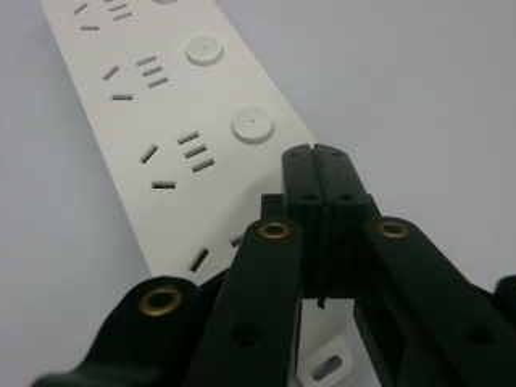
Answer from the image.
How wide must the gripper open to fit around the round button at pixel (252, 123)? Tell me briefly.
roughly 0.6 in

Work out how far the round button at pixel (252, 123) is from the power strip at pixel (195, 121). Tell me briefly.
Roughly 0.8 in in a straight line.

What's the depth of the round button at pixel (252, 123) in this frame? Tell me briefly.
Somewhere near 5.0 in.

